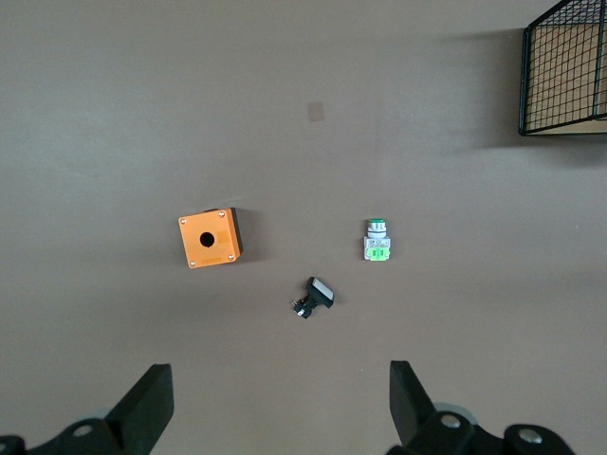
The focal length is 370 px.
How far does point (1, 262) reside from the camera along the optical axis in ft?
1.990

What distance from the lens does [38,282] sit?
2.006 ft

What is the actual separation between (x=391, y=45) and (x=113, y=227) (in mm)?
521

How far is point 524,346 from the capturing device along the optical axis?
0.617m

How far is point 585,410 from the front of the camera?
63.3 cm

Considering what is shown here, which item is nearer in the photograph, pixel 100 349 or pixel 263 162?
pixel 263 162

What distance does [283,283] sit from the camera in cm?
60.6

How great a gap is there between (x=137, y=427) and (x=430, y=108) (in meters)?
0.565

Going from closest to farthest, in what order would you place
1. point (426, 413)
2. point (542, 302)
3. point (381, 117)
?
point (426, 413)
point (381, 117)
point (542, 302)

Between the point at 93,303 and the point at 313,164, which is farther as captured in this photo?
the point at 93,303

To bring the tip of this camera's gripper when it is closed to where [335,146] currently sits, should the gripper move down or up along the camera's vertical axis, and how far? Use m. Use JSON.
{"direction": "up", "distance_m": 0.194}

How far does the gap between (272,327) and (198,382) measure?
0.166 meters

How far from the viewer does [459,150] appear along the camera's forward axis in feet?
1.869

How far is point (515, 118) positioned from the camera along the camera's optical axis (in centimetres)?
56.1

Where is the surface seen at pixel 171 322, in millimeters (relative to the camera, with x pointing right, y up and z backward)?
(-229, -154, -620)

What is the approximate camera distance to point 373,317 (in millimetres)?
613

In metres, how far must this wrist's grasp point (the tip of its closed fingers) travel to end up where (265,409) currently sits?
0.544

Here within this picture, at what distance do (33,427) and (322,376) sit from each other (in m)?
0.527

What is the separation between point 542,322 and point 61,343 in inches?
32.29

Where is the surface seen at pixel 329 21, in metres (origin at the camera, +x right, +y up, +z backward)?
(0.034, 0.313, -0.543)

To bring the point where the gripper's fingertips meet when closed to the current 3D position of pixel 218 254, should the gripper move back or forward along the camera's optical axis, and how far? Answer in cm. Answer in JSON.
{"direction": "forward", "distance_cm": 37.5}

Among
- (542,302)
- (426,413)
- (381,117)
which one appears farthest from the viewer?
(542,302)

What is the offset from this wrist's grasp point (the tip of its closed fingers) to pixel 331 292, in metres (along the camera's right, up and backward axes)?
(0.051, -0.036, -0.429)

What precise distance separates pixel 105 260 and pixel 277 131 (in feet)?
1.159

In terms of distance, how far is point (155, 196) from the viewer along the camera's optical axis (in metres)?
0.587

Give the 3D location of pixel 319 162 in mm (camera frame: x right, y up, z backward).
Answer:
(20, 108, -575)

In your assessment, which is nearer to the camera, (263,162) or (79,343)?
(263,162)
